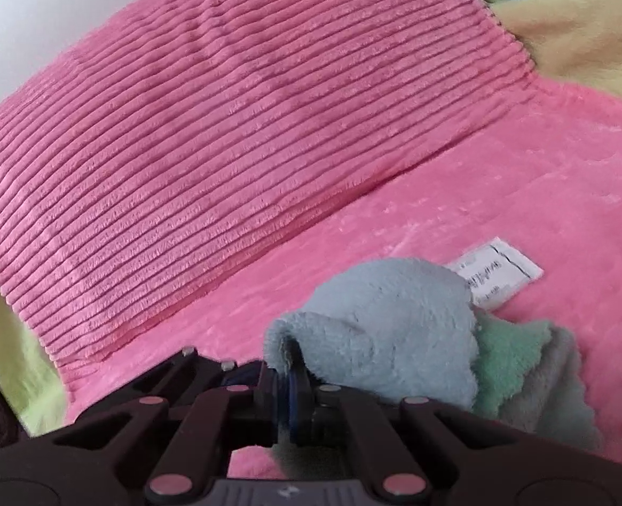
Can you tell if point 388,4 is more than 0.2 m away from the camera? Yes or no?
Yes.

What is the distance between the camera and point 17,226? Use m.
0.470 m.

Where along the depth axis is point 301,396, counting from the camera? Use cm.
10.0 cm.

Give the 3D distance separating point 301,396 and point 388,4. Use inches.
22.7 in.

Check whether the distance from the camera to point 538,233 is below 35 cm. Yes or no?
Yes.

